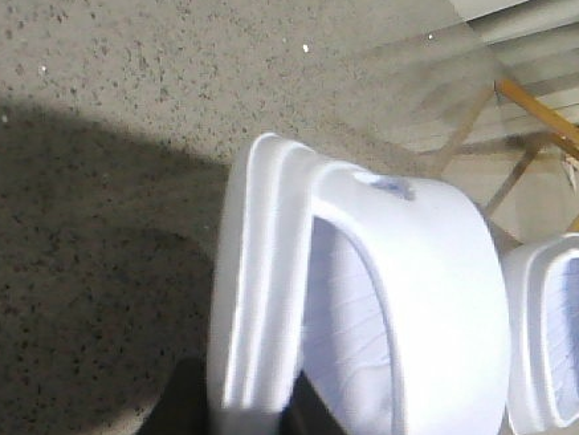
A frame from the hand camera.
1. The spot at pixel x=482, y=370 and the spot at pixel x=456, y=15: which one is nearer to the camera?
the spot at pixel x=482, y=370
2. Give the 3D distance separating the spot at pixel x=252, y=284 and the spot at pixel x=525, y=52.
about 37.6 inches
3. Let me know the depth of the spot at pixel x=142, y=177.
about 9.9 inches
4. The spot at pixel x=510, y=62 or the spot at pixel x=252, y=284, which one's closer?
the spot at pixel x=252, y=284
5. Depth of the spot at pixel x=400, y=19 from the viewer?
about 23.2 inches
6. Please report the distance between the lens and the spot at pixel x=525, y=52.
about 38.0 inches
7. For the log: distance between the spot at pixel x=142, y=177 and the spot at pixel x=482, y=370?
about 5.7 inches
